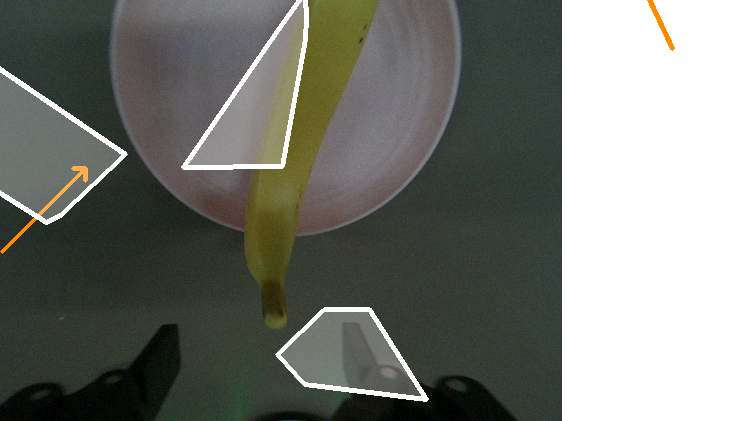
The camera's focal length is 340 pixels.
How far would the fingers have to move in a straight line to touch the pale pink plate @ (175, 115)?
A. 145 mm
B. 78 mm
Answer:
A
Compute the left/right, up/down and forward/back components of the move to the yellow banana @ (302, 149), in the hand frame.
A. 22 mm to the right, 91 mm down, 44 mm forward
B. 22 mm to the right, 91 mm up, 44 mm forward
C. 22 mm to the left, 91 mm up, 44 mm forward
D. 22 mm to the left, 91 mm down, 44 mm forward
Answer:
B
